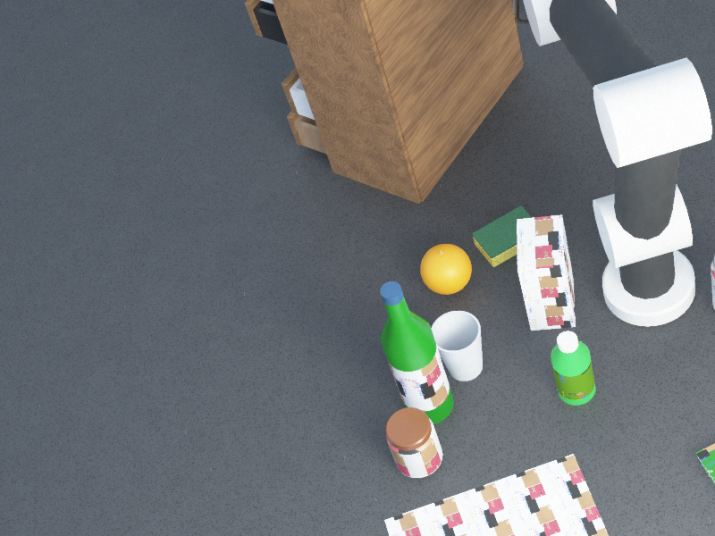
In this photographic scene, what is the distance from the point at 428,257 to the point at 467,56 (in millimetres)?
376

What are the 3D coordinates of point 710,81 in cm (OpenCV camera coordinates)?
(61.9, -32.7, 250.6)

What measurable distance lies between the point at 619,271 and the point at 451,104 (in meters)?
0.44

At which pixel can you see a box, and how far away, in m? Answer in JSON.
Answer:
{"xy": [545, 272], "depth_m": 2.148}

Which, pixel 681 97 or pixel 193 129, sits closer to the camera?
pixel 681 97

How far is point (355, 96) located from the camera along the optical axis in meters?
2.33

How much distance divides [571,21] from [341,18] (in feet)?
1.22

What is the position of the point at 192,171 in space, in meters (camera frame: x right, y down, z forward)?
(-0.306, -0.178, 2.655)

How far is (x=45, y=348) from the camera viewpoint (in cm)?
247.1

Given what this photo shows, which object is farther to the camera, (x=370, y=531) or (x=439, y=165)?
(x=439, y=165)

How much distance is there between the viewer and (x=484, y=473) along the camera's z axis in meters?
2.13

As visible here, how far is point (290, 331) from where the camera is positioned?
2375 mm

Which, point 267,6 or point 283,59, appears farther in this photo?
point 283,59

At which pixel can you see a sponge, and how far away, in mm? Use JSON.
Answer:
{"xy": [500, 237], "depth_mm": 2360}

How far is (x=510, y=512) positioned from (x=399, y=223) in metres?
0.60

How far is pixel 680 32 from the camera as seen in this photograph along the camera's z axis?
259.5 centimetres

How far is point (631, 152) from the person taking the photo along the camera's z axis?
1.76 meters

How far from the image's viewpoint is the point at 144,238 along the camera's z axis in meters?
2.58

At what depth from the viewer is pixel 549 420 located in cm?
216.3
